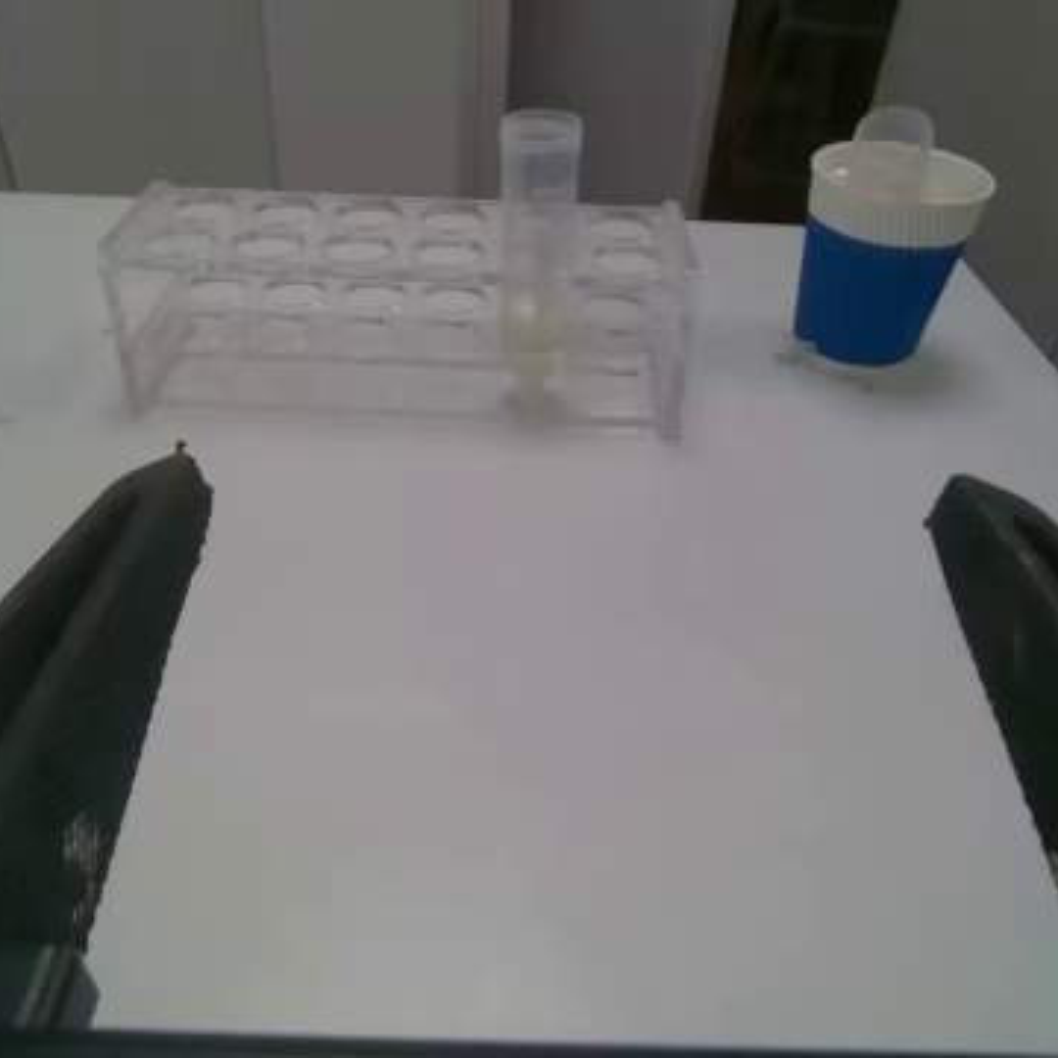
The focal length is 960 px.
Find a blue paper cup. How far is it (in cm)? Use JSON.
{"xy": [897, 192], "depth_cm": 40.4}
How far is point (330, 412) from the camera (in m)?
0.42
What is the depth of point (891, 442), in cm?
41.6
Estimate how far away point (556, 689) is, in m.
0.30
